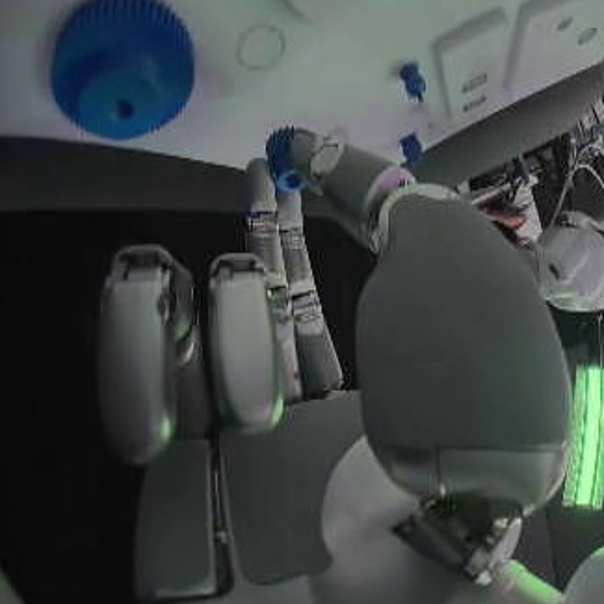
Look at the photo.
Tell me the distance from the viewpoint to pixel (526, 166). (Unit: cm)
About 85.8cm.

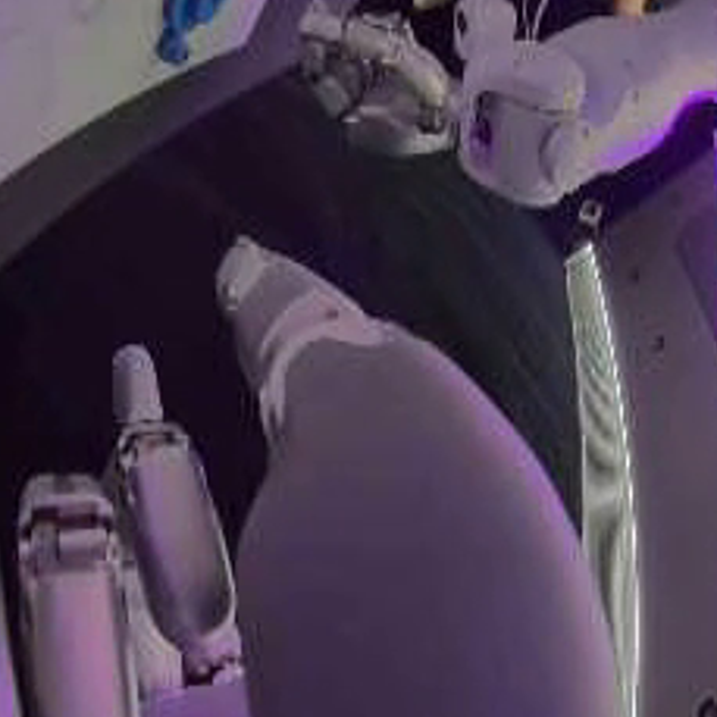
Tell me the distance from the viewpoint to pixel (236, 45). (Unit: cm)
About 38.3cm.

